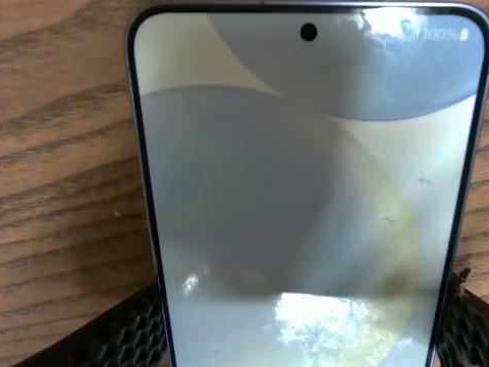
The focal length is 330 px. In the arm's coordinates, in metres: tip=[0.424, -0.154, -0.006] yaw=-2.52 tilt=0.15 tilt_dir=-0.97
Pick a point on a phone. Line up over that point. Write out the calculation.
Phone: pixel (309, 184)
Where the gripper would land: (285, 301)
Error right in the picture ~ 0.005 m
Error up in the picture ~ 0.038 m
Picture right, in the arm's axes = (cos(yaw), sin(yaw)) = (cos(-2.52), sin(-2.52)) = (-0.813, -0.582)
Picture up, in the arm's axes = (-sin(yaw), cos(yaw)) = (0.582, -0.813)
Move = error right * picture right + error up * picture up = 0.005 * (-0.813, -0.582) + 0.038 * (0.582, -0.813) = (0.018, -0.034) m
New position = tip + move = (0.424, -0.154) + (0.018, -0.034) = (0.442, -0.188) m
Distance to move = sqrt(0.018**2 + (-0.034)**2) = 0.038 m
Lined up before the move (within 0.02 m)? 0.038 >= 0.02, so no
